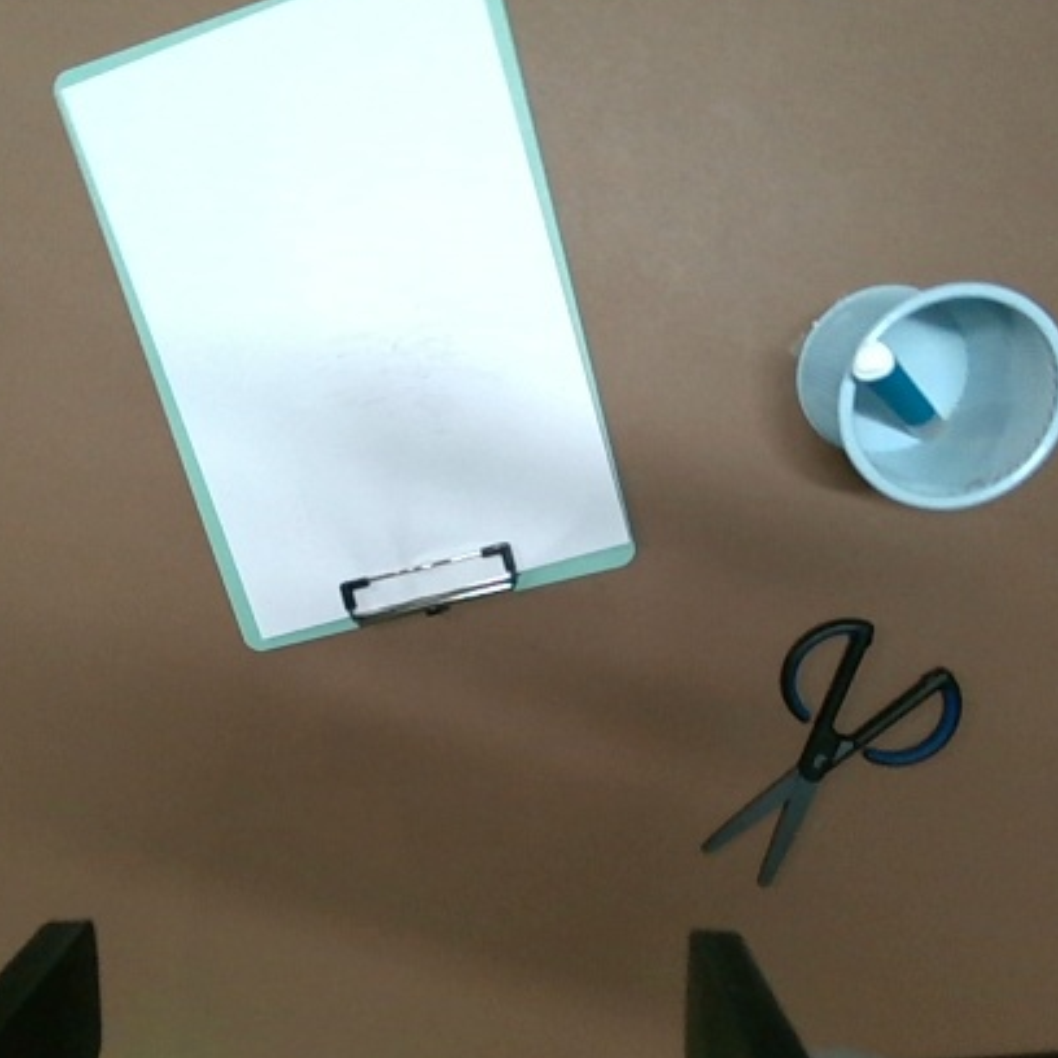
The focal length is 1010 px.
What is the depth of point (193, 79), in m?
0.48
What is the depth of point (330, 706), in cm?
57.3
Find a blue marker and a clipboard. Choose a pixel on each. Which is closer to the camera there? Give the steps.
Blue marker: at (872, 369), depth ≈ 38.0 cm
Clipboard: at (315, 175), depth ≈ 49.1 cm
Compare the depths: 38.0 < 49.1
Closer to the camera: blue marker
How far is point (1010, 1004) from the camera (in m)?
0.58
